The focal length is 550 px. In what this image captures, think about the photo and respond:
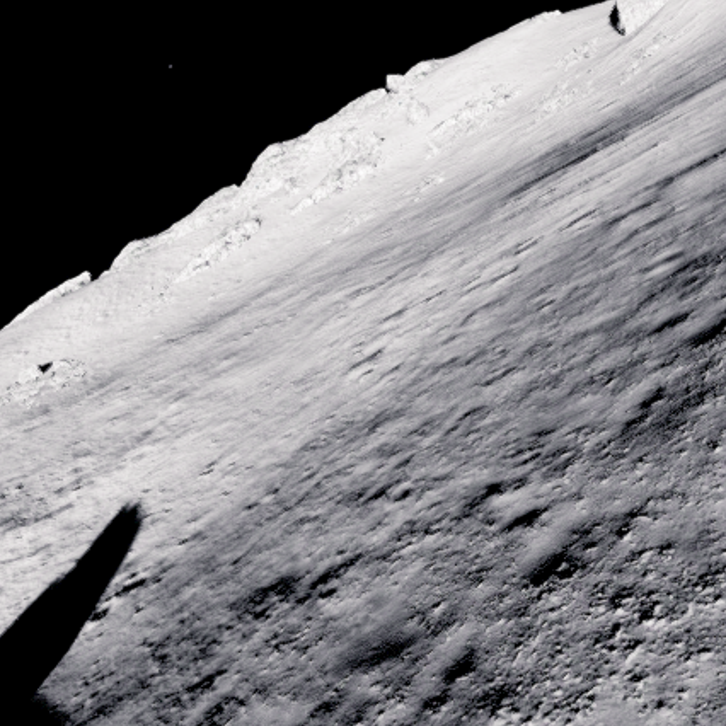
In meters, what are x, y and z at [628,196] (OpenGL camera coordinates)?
(7.78, 4.94, -15.96)

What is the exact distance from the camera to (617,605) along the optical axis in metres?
5.13

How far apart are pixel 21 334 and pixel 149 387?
123 feet

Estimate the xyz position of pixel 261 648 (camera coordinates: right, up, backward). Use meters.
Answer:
(-1.64, -4.53, -9.03)

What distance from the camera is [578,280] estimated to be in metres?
12.9

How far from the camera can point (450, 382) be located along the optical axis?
13.2 m

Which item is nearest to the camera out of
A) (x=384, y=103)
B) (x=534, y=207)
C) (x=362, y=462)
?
(x=362, y=462)

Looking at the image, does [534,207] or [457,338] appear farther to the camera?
[534,207]

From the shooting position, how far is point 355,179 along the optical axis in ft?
204

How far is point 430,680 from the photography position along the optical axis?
595 cm

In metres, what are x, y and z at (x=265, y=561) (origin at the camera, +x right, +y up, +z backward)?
(-2.12, -4.21, -11.96)

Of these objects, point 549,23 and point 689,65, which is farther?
point 549,23

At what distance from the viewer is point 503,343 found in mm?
12956

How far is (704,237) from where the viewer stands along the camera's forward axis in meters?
10.4

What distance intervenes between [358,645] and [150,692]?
540 centimetres

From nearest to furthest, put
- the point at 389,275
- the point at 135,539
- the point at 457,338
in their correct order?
1. the point at 457,338
2. the point at 135,539
3. the point at 389,275

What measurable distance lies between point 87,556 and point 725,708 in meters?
21.9

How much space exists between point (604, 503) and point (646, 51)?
52008 mm

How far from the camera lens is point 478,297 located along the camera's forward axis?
1744 centimetres

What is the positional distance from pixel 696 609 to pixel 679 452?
205 cm

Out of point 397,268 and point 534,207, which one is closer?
point 534,207

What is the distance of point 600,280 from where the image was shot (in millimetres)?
12095

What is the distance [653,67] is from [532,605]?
49537mm
